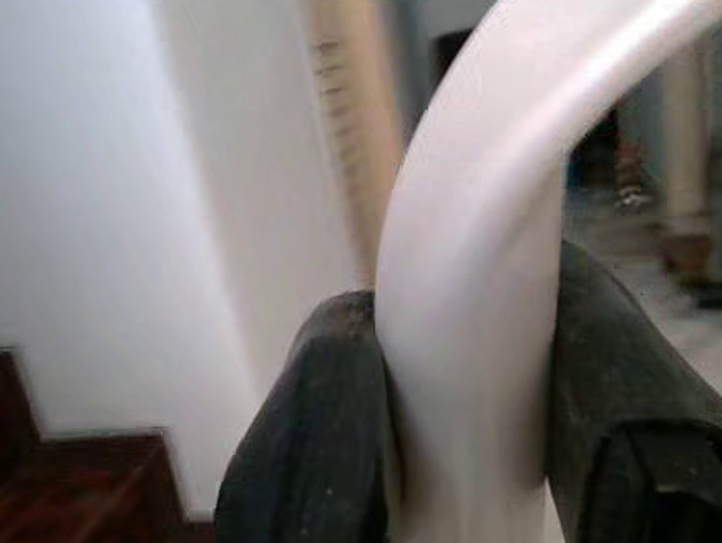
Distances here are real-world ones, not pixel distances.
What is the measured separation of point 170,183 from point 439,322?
822 mm

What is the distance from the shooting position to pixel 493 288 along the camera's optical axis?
6.3 cm

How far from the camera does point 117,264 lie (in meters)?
0.89

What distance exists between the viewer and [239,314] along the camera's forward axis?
0.89 metres

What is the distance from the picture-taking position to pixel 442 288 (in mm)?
64

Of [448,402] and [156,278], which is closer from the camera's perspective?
[448,402]

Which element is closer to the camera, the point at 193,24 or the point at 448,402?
the point at 448,402

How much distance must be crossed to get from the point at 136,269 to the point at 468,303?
0.88 m

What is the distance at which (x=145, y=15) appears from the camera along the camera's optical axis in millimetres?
804

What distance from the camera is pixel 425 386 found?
0.07 meters

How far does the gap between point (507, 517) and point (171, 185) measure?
813mm

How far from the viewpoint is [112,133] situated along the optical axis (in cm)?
84.1

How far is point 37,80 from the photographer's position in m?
0.84

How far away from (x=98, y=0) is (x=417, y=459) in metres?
0.87

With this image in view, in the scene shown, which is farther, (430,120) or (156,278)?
(156,278)

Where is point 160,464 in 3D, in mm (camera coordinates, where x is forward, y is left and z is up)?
(967, 290, -278)

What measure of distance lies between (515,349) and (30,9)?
924 millimetres

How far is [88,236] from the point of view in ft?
2.92

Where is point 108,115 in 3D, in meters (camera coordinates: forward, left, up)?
(0.837, 0.311, 0.193)

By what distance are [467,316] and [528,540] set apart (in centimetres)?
4.1

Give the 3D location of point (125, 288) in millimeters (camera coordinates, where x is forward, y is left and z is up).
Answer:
(900, 314, -22)
